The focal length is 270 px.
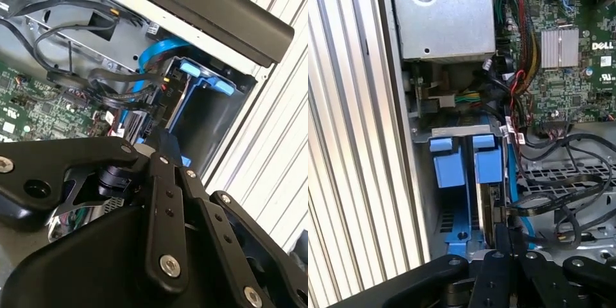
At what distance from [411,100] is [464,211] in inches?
6.04

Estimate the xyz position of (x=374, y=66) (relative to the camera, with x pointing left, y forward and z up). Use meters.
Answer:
(0.107, 0.341, 0.108)

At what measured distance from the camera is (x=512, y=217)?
226 mm

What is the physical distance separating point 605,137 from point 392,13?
1.014 feet

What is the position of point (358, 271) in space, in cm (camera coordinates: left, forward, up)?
(15.7, 42.3, -18.0)

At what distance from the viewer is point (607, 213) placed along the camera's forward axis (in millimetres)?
274

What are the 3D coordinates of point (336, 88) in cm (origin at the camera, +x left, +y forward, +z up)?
(15.6, 34.9, 8.2)

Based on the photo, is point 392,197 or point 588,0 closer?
point 588,0

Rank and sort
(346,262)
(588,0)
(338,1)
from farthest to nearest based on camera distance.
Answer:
(346,262) > (338,1) > (588,0)

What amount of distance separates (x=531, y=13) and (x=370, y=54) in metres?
0.197

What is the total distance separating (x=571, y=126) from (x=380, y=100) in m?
0.249

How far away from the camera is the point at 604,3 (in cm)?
25.7

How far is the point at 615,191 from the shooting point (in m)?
0.280

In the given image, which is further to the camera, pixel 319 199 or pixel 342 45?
pixel 319 199

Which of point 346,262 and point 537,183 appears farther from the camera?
point 346,262

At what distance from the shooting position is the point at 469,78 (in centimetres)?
32.3

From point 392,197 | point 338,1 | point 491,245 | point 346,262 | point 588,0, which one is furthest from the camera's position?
point 346,262

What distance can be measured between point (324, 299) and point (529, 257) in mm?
442

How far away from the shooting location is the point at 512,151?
0.940 ft

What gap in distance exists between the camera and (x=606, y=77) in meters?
0.320

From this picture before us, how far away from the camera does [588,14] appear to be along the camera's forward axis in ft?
0.984

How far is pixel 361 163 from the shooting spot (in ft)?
1.233

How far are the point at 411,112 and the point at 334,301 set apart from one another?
1.252 ft
